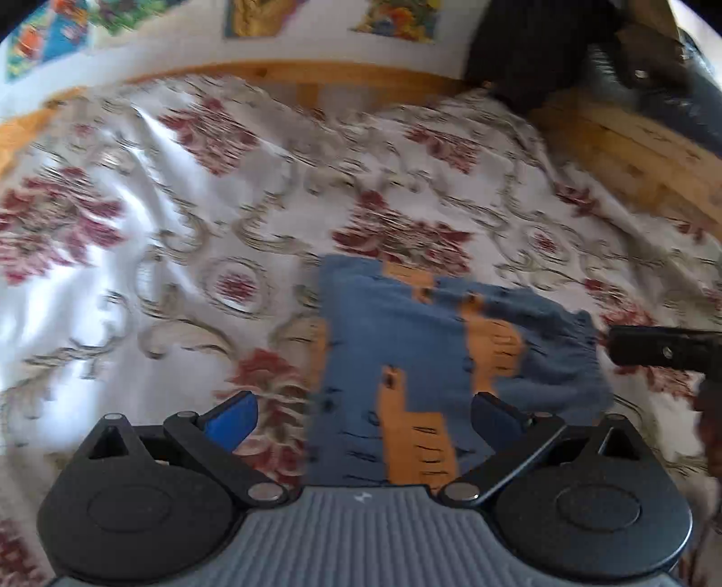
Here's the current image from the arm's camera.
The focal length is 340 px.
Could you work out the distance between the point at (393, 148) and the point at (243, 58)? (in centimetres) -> approximately 43.2 cm
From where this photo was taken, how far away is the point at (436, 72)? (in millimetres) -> approximately 711 mm
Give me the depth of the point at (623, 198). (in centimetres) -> approximately 52.2 cm
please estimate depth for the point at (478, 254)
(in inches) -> approximately 14.2 in
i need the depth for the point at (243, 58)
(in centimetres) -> approximately 53.1 cm
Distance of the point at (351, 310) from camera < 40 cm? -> yes
